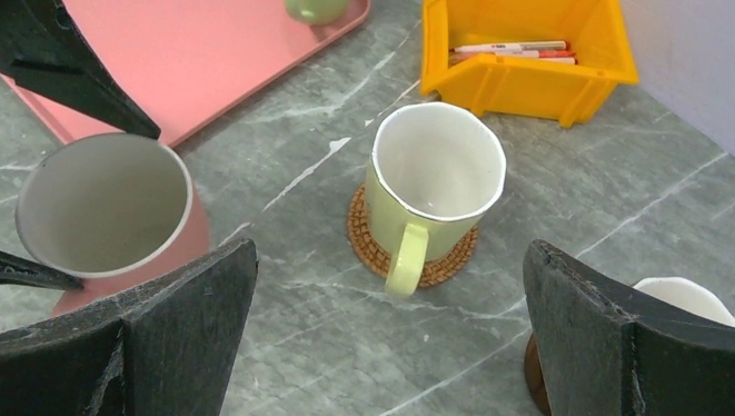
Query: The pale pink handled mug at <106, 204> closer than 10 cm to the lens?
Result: No.
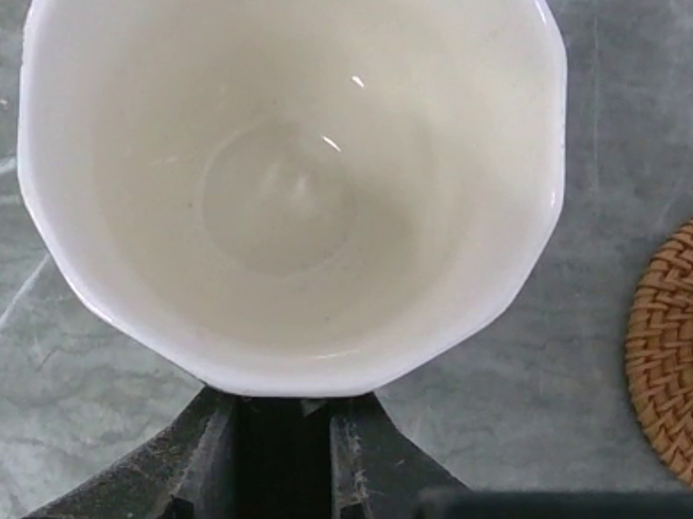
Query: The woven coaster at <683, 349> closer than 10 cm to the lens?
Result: No.
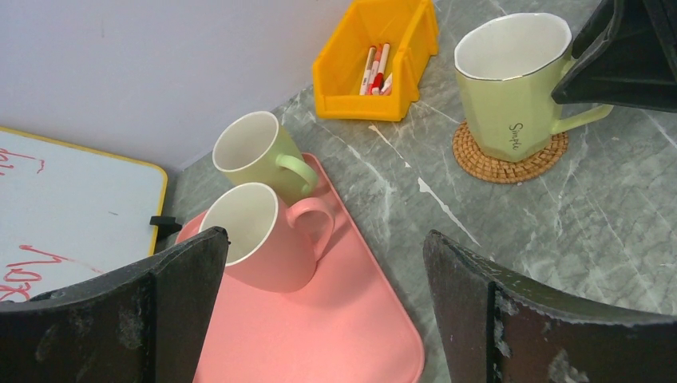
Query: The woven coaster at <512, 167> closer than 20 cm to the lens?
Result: No.
